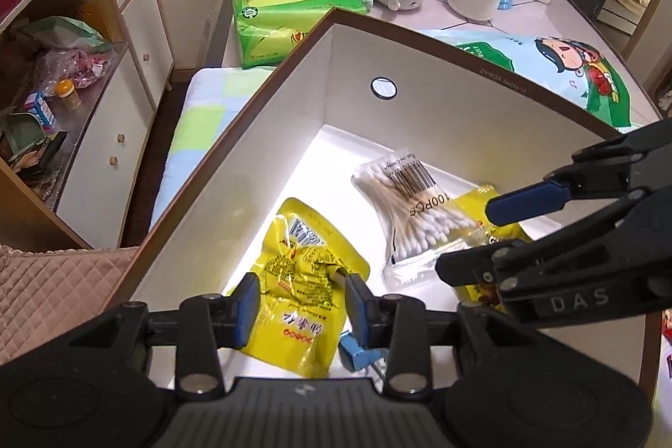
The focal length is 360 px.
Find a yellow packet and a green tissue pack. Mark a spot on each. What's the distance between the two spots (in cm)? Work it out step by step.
Yellow packet: at (300, 318), depth: about 22.0 cm
Green tissue pack: at (274, 21), depth: about 32.8 cm
Offset across the image: about 25.4 cm
Depth offset = 32.8 - 22.0 = 10.8 cm
Distance = sqrt(offset across the image^2 + depth offset^2) = sqrt(25.4^2 + 10.8^2) = 27.6 cm
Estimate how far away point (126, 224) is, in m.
1.016
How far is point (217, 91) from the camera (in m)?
0.339
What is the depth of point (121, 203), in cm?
93.5
